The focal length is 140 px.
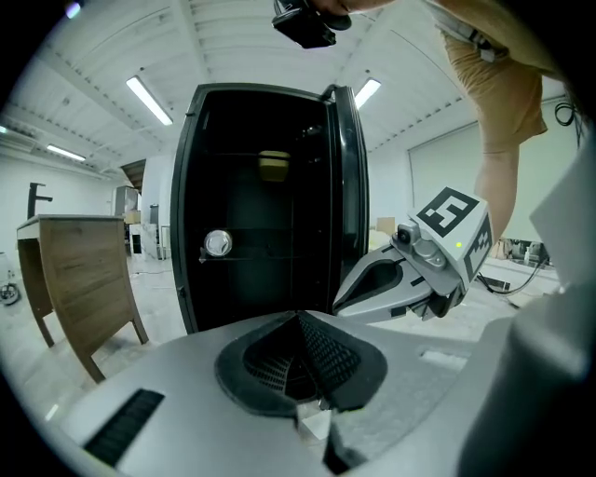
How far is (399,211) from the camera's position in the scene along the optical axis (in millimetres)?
3190

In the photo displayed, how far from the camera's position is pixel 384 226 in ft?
11.722

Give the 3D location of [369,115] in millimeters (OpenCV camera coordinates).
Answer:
(1403, -2505, 2179)

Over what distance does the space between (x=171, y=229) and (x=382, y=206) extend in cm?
436.5

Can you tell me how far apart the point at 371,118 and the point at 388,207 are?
225.9 cm

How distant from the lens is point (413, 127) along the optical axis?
2231 millimetres

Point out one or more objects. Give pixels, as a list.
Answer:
- wooden cabinet (79,279)
- black fridge (265,206)

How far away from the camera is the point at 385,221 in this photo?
3.534 metres

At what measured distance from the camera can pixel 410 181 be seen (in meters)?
2.817

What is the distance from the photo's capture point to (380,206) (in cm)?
369.2

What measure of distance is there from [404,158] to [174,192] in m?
4.307

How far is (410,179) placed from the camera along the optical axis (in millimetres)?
2806

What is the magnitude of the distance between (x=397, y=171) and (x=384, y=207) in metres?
1.026

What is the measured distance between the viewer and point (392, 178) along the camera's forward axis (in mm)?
3218

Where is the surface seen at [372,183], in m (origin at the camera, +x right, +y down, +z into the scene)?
(2.163, -1.667, 3.861)
